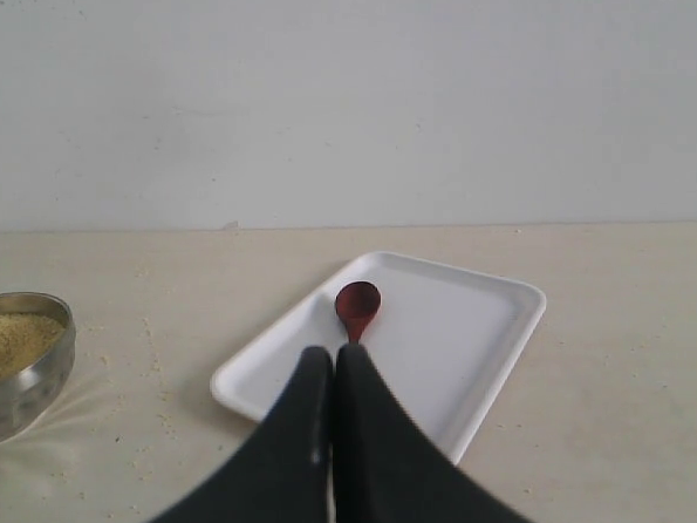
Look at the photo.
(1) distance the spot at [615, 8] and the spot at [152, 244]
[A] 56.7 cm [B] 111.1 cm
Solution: A
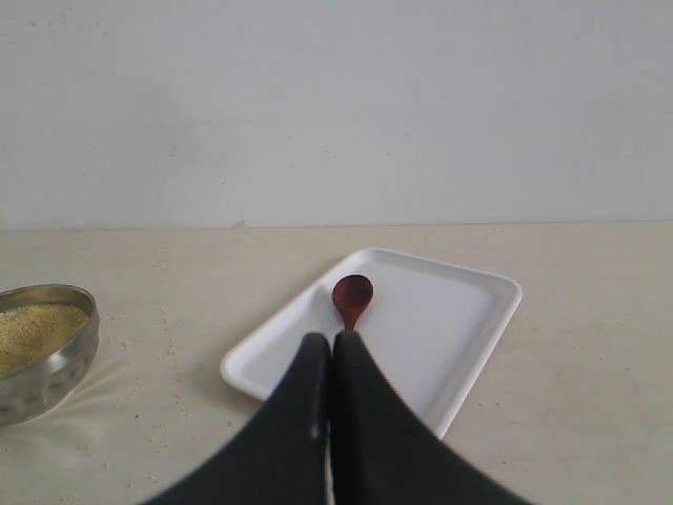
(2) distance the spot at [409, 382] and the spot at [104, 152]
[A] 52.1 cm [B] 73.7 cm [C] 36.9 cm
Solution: A
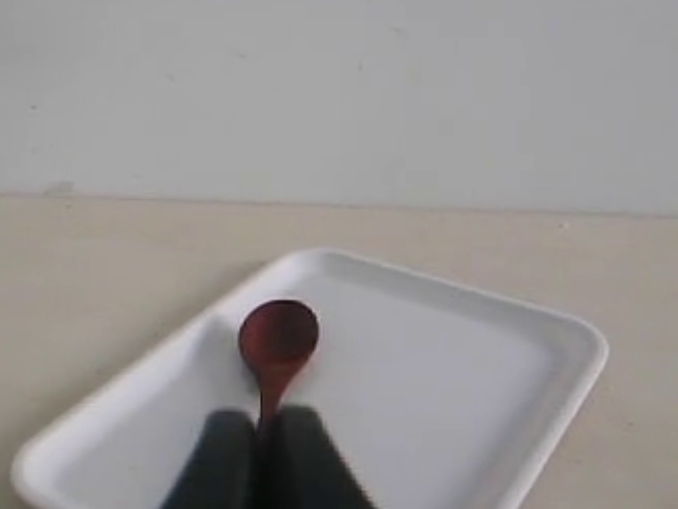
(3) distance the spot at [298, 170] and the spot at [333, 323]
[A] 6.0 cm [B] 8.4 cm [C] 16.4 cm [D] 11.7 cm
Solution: C
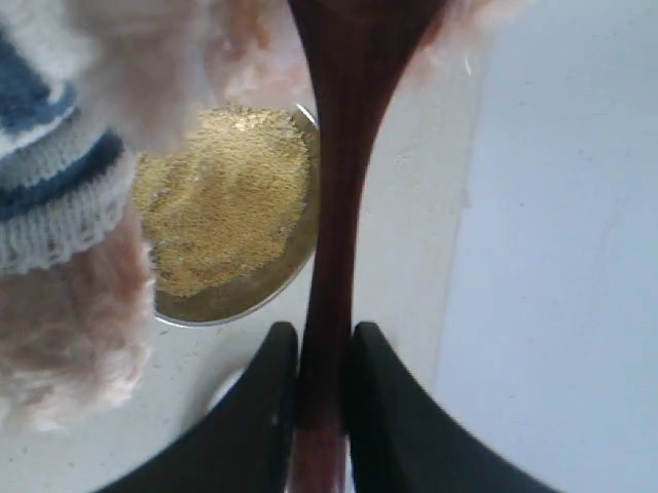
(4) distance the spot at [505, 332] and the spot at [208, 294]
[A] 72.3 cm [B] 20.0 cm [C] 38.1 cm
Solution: C
